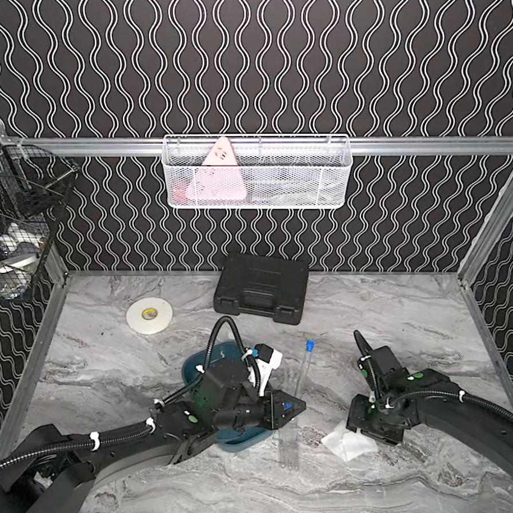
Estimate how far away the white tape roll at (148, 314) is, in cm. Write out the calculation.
Endpoints: (133, 329), (164, 299)
Physical size: about 11.5 cm
Apparent size = sqrt((164 - 133)^2 + (329 - 299)^2) = 43 px
Focal length: about 430 px
Distance from the camera = focal length * physical size / apparent size = 430 * 11.5 / 43 = 115.0 cm
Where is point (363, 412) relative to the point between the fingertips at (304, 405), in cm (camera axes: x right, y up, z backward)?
11.4, -1.6, -1.4
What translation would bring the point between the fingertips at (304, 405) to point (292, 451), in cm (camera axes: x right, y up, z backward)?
-1.0, -11.8, -10.2
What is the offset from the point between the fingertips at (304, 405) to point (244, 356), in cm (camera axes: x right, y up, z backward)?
-11.3, 9.7, 5.1
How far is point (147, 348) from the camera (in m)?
1.071
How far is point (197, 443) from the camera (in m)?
0.637
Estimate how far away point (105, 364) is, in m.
1.051
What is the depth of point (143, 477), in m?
0.874
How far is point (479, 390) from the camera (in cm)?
100.0
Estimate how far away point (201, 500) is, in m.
0.845
